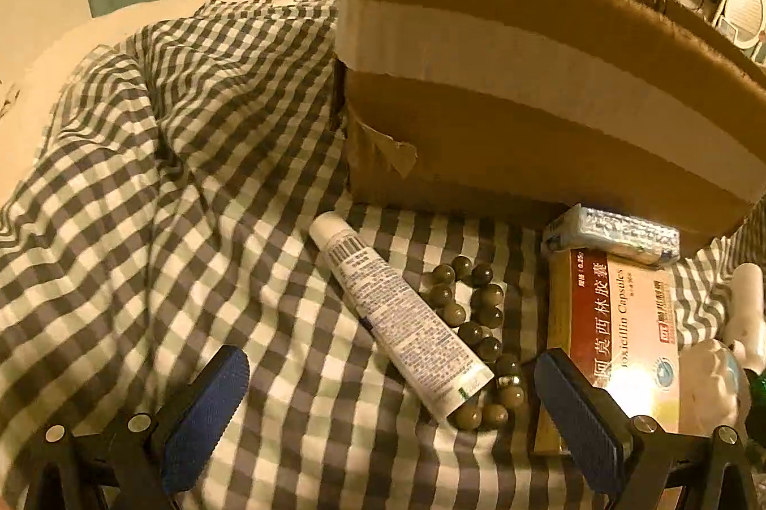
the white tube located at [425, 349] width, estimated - 27 mm
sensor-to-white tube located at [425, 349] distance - 144 mm
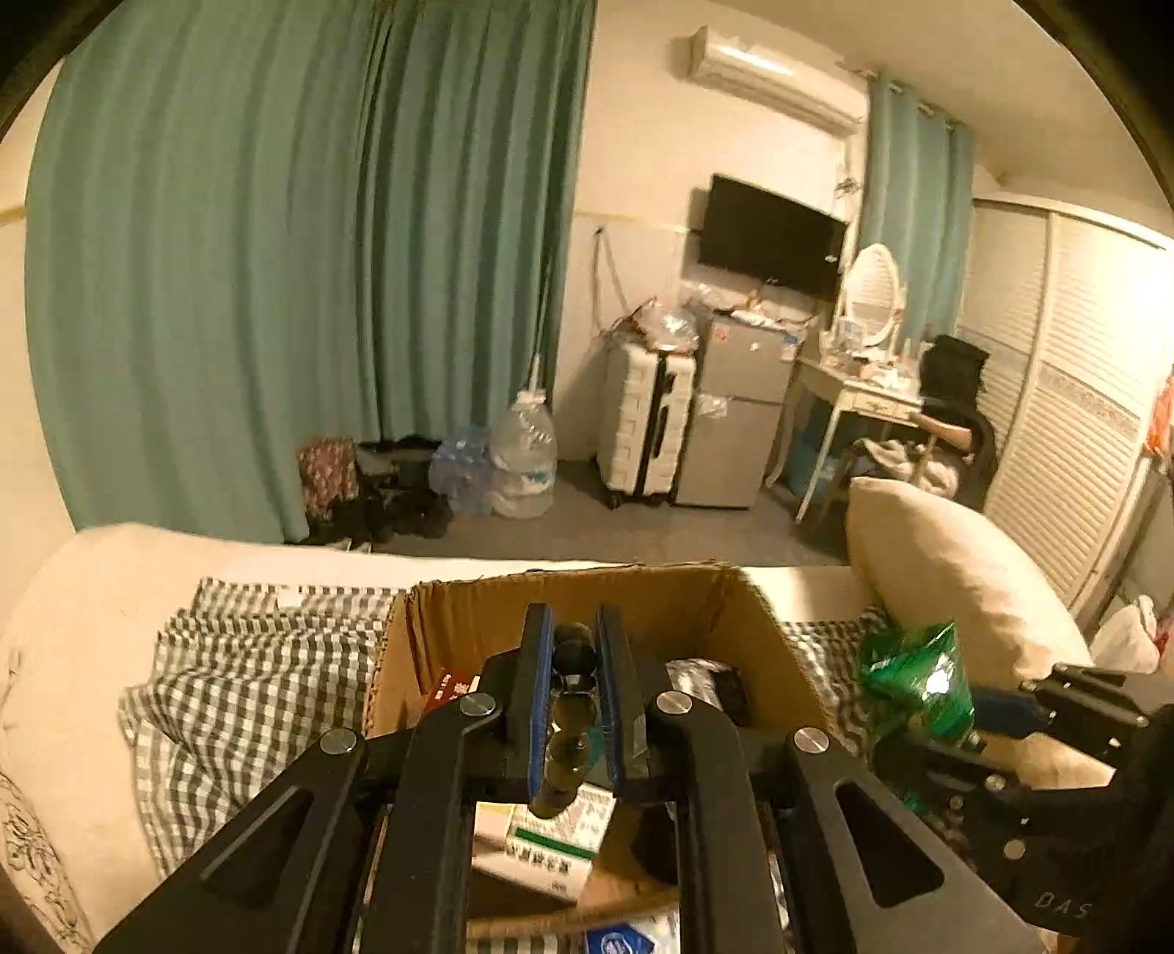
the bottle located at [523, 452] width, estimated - 246 mm
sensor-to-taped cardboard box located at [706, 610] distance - 353 mm
